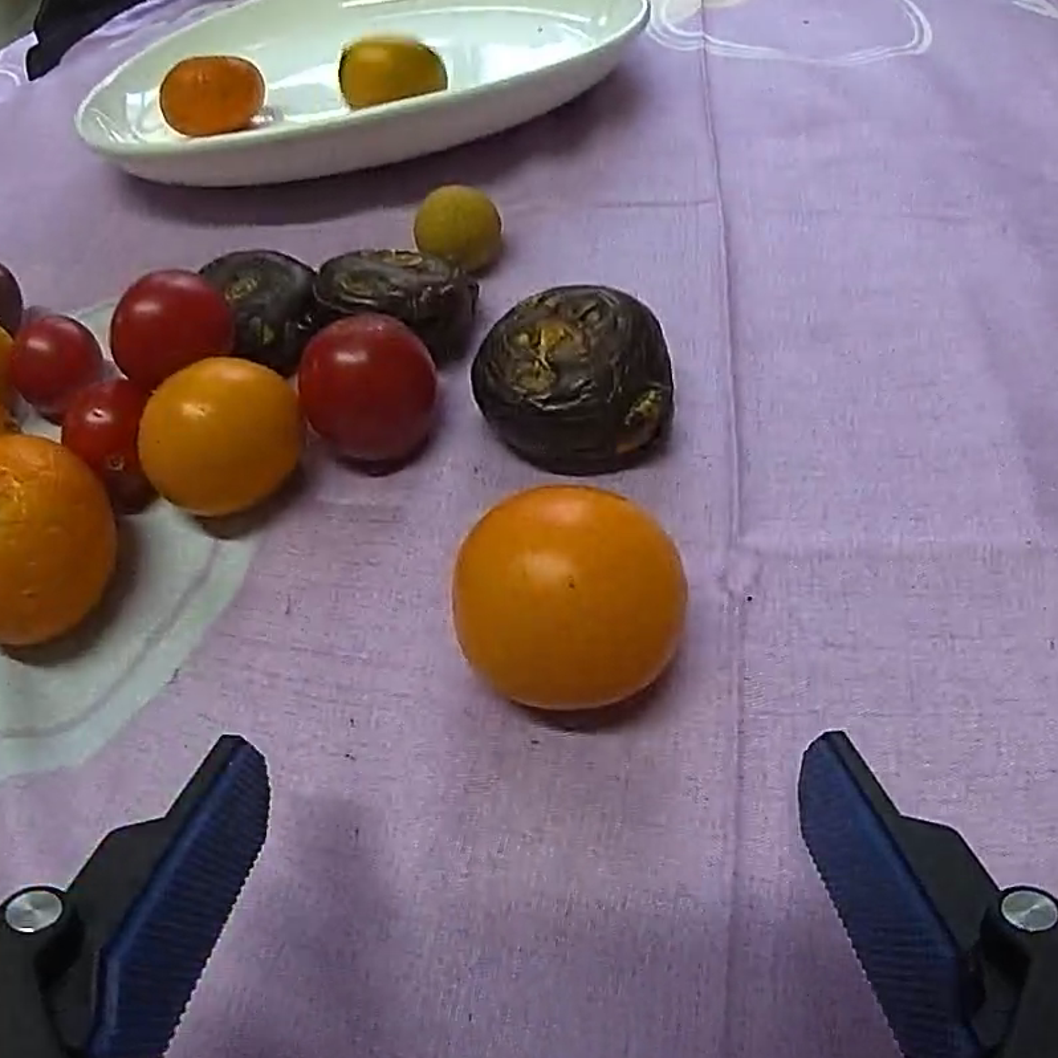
Can you tell whether the red tomato located at (366, 377) is broader than 6 cm?
(a) Yes
(b) No
b
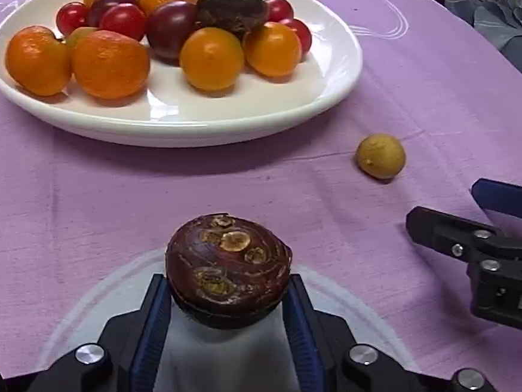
Can you tell whether the small orange fruit located at (212, 54) is broader than 6.6 cm?
(a) Yes
(b) No
b
